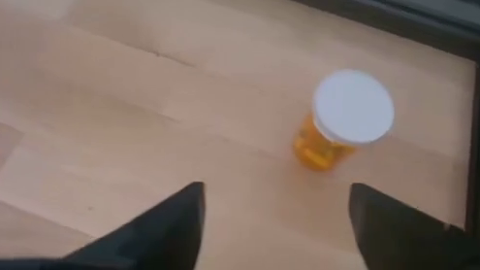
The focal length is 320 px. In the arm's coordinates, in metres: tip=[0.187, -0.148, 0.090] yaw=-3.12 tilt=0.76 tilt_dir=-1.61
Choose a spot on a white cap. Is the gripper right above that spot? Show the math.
White cap: pixel (353, 101)
Going straight down, the gripper lands at: (253, 241)
Gap right in the image ≈ 0.054 m
Gap up in the image ≈ 0.071 m
Image right, in the arm's axes = (cos(yaw), sin(yaw)) = (cos(-3.12), sin(-3.12)) = (-1.000, -0.022)
Image up, in the arm's axes = (-sin(yaw), cos(yaw)) = (0.022, -1.000)
Move = gap right · image right + gap up · image up = 0.054 · (-1.000, -0.022) + 0.071 · (0.022, -1.000) = (-0.052, -0.072) m
Target = tip + move = (0.187, -0.148) + (-0.052, -0.072) = (0.135, -0.220) m
Length of the move = √((-0.052)² + (-0.072)²) = 0.089 m
Lined up (within 0.02 m)? 0.089 ≥ 0.02, so no
